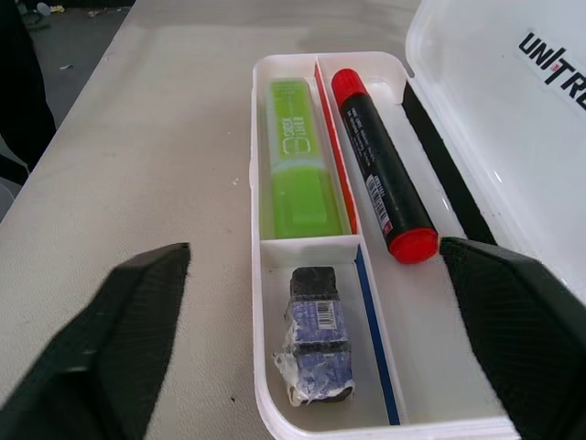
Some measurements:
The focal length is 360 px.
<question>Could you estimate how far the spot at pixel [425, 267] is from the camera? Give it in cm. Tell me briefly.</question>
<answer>Somewhere near 13.9 cm.</answer>
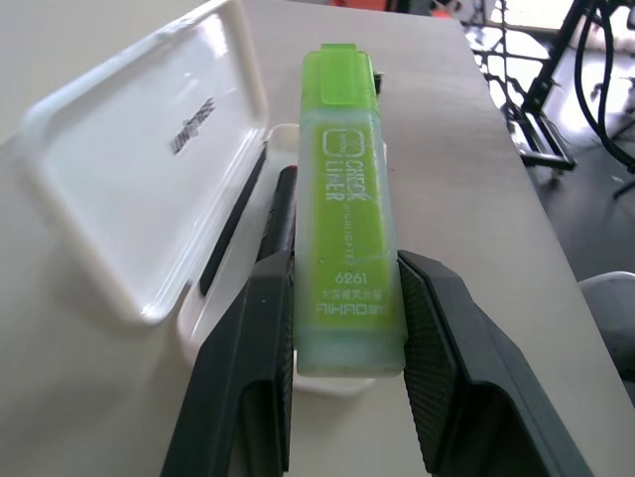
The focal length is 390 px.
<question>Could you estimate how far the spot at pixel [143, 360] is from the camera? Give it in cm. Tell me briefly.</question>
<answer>Somewhere near 15.8 cm.</answer>
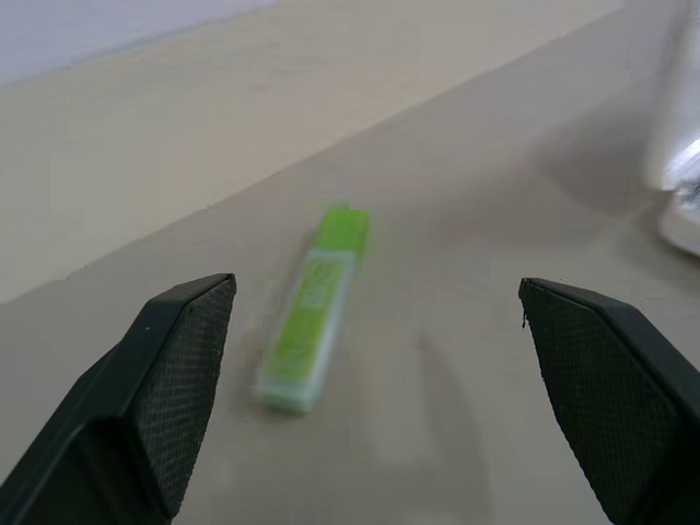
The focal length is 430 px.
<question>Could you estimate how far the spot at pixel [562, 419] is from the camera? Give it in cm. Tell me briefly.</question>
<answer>Somewhere near 8.2 cm.</answer>
